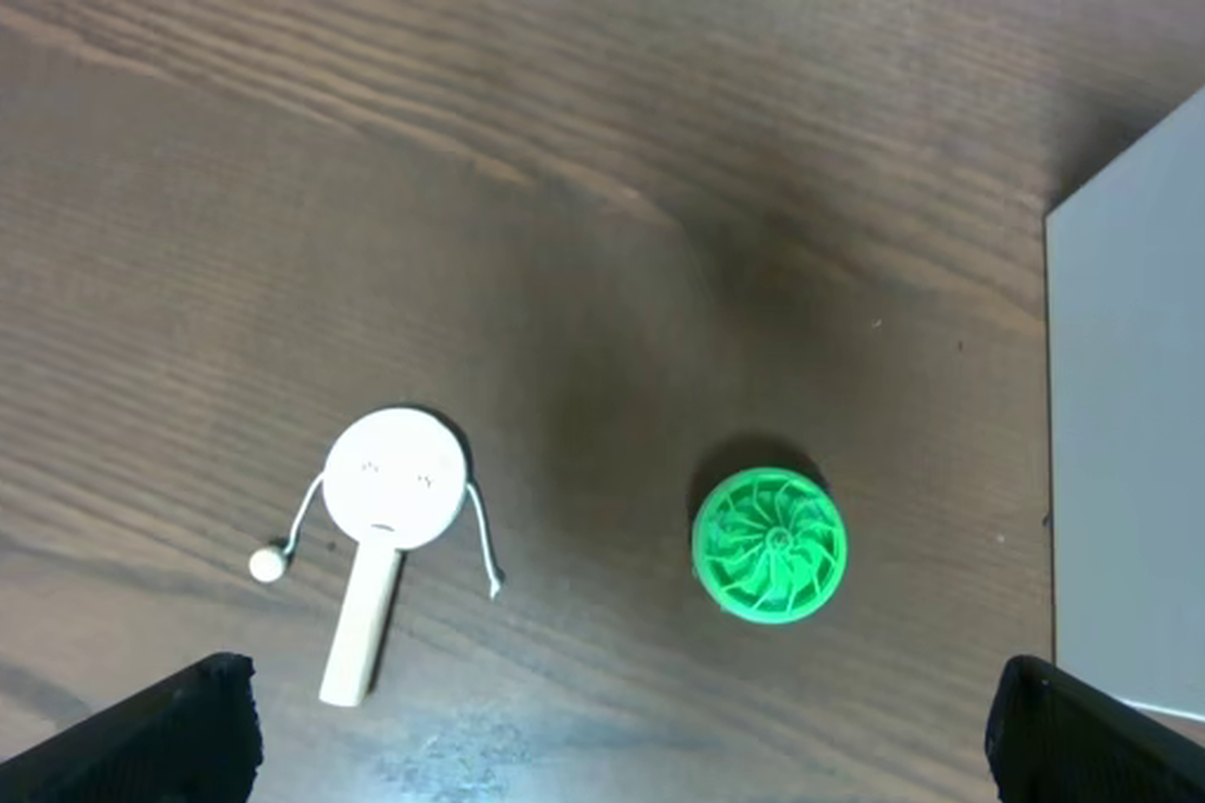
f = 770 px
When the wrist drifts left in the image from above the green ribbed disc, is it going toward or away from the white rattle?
toward

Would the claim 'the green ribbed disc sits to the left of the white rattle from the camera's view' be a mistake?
yes

